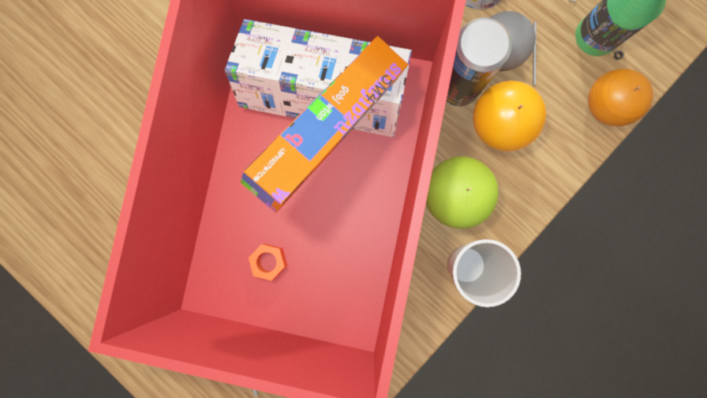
Between the spot at pixel 603,1 and the box at 301,73, the distance is 33.9 centimetres.
Comparing the nut at 257,264 with the can at 477,59, the object at greater depth is the nut.
Seen from the camera, the spot at pixel 266,119 lies further off than the box at 301,73 by about 8.5 centimetres.
The distance between the lens and the spot at pixel 185,101 is 46.4 centimetres.
The z-distance from the camera to the spot at pixel 499,19 is 51.1 centimetres.
